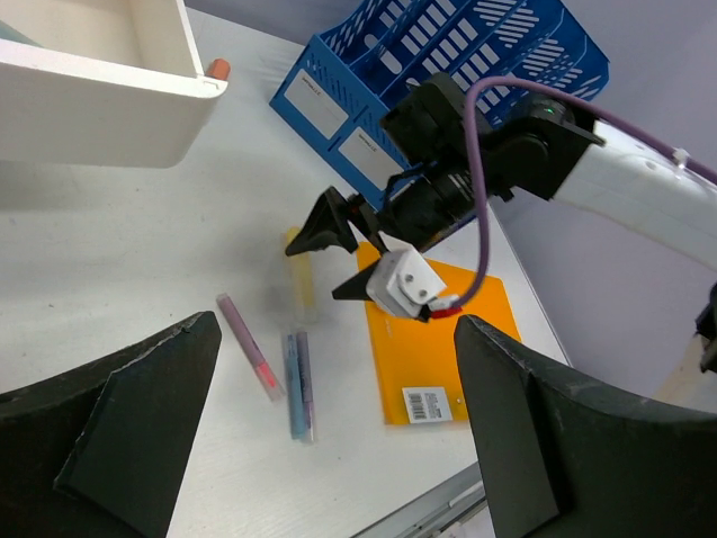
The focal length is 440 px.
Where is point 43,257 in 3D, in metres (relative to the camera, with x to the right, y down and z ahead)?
(-0.267, -0.010, 0.365)

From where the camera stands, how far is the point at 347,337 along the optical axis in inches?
20.62

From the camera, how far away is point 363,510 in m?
0.436

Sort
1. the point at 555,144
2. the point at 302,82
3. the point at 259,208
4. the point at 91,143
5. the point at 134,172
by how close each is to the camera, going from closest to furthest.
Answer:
the point at 91,143 → the point at 555,144 → the point at 134,172 → the point at 259,208 → the point at 302,82

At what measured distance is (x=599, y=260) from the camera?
817 millimetres

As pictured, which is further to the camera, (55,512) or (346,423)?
(346,423)

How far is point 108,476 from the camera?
0.084 meters

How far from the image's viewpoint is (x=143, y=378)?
3.84 inches

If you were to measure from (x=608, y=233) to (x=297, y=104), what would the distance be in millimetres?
594

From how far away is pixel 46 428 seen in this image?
0.219 feet

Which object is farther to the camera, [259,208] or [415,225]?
[259,208]

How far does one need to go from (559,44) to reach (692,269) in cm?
41.6

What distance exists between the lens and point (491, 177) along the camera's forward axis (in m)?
0.353

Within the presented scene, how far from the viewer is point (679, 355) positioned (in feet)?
2.418

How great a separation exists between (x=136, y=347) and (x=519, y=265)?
0.834 m

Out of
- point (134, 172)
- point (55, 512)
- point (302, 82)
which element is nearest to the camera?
point (55, 512)

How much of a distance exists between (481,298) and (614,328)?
0.285 m

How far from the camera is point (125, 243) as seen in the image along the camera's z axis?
1.355ft

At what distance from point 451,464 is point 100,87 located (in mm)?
513

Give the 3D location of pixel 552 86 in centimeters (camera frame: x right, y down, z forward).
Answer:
(29.1, -27.5, 66.6)

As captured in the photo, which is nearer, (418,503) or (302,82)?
(418,503)

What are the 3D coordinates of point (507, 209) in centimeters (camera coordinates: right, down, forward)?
(31.6, -12.6, 94.6)

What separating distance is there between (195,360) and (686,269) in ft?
2.725
